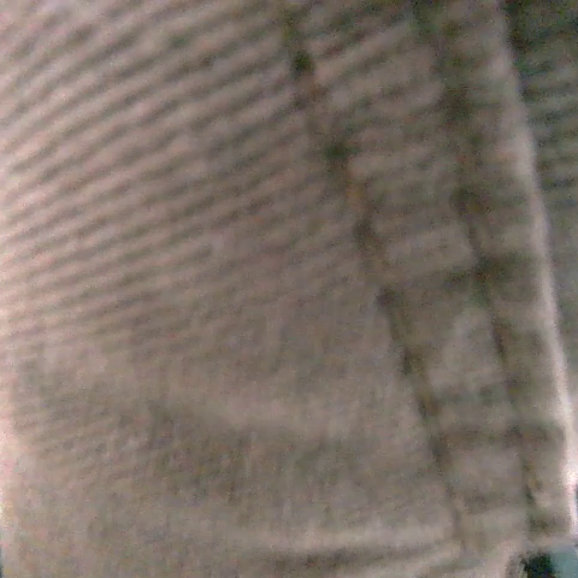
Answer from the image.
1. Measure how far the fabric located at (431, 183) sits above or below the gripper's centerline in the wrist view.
Up 5.7 cm
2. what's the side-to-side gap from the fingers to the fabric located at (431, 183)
Right 1.5 cm
